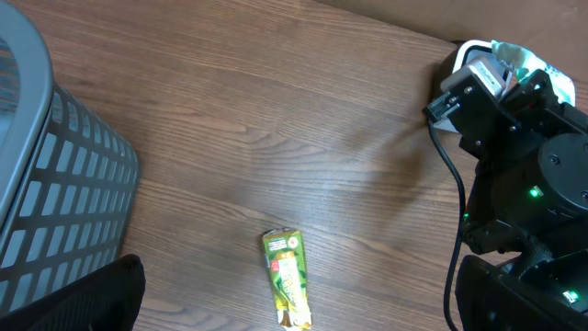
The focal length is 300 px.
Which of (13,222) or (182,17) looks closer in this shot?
(13,222)

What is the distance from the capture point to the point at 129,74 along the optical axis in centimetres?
47.5

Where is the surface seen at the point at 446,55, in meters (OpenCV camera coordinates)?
(0.268, -0.198, 0.527)

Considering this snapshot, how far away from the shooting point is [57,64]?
0.468m

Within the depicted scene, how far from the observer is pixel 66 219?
265mm

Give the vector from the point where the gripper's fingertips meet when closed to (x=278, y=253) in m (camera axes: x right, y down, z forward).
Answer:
(-0.023, 0.085, 0.314)

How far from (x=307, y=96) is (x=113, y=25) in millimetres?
339

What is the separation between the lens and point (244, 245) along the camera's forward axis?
450 mm

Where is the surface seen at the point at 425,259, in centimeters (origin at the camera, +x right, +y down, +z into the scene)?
(20.5, 14.7, 46.9)

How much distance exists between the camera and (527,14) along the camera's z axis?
1.447 ft

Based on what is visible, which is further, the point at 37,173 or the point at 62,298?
the point at 37,173

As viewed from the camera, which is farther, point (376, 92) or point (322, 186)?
point (376, 92)

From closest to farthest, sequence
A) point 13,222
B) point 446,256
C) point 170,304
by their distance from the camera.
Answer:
point 13,222
point 170,304
point 446,256

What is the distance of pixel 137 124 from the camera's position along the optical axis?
0.464 metres

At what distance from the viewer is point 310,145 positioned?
0.481 meters

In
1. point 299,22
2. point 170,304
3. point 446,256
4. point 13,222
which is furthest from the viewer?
point 299,22

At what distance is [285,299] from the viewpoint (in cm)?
40.3

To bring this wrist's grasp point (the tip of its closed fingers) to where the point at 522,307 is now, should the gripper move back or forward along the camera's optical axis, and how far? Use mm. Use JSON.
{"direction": "back", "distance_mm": 30}

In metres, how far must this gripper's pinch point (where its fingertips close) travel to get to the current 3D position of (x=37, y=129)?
0.196

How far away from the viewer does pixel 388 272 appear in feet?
1.512

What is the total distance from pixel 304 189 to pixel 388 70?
0.253 metres

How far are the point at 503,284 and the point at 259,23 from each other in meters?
0.526

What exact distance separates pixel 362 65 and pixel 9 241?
491 millimetres

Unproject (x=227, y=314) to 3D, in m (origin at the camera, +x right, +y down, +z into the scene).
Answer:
(-0.100, 0.216, 0.433)

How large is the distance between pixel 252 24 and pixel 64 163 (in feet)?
1.224

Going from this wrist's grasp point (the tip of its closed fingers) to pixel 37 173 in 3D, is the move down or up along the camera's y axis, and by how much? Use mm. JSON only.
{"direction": "up", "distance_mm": 29}

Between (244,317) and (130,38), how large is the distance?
47.6 cm
